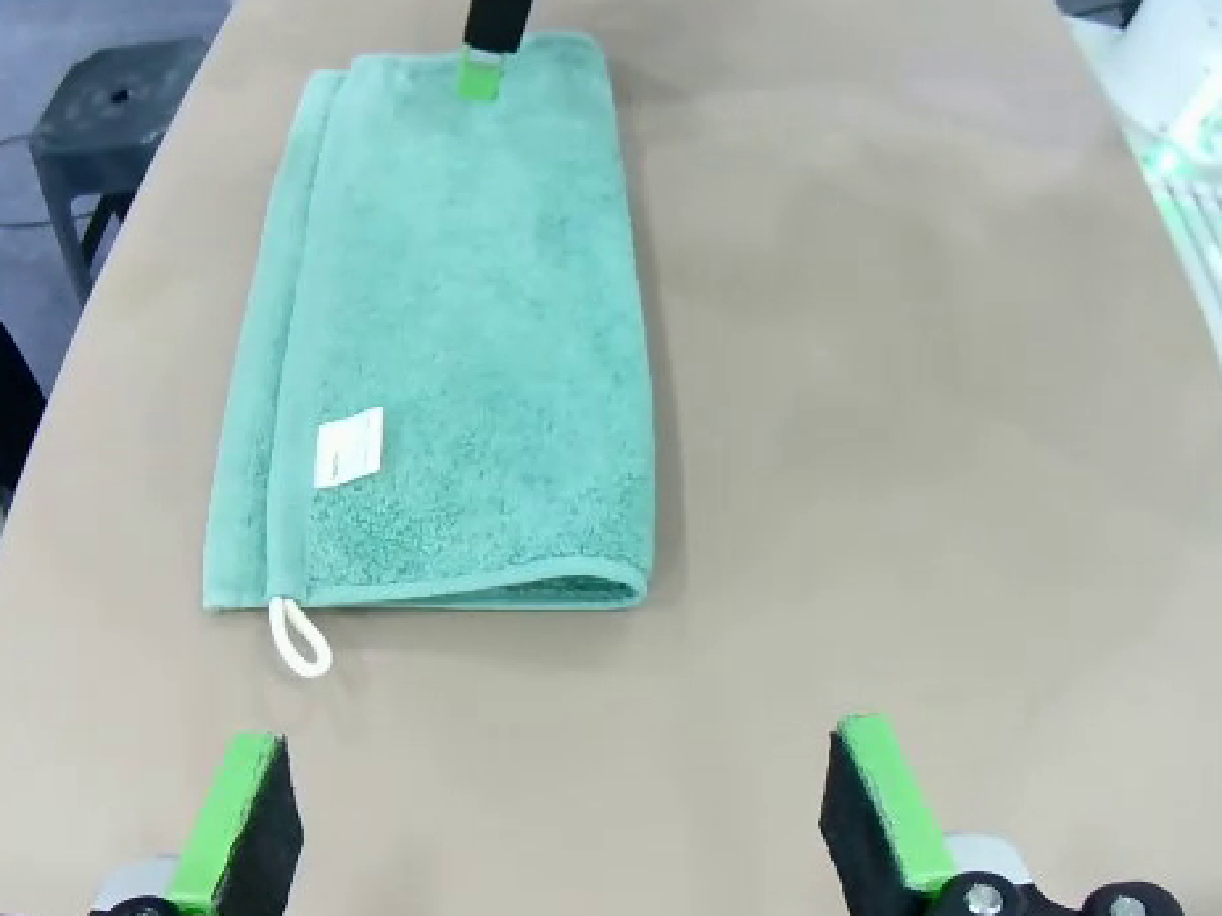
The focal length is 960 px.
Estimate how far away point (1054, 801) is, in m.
0.322
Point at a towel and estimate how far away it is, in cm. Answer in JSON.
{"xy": [442, 362], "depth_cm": 41.8}
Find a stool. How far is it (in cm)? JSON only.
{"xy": [114, 106], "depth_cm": 123.4}
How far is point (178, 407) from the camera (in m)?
0.410
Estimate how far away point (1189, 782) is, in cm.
32.2
